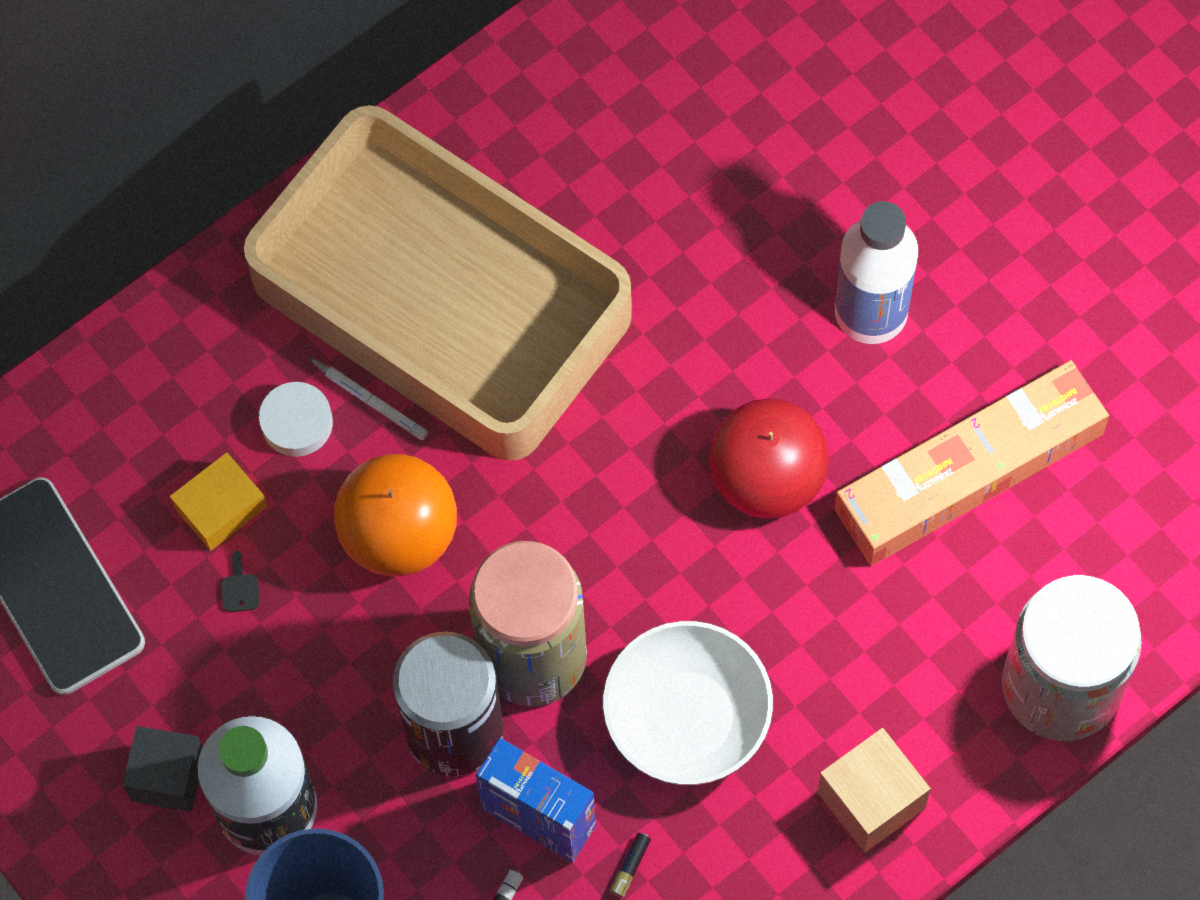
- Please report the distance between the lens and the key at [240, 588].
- 2.42 meters
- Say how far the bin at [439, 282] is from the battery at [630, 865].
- 0.44 meters
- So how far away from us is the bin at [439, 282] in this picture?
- 2.49 meters
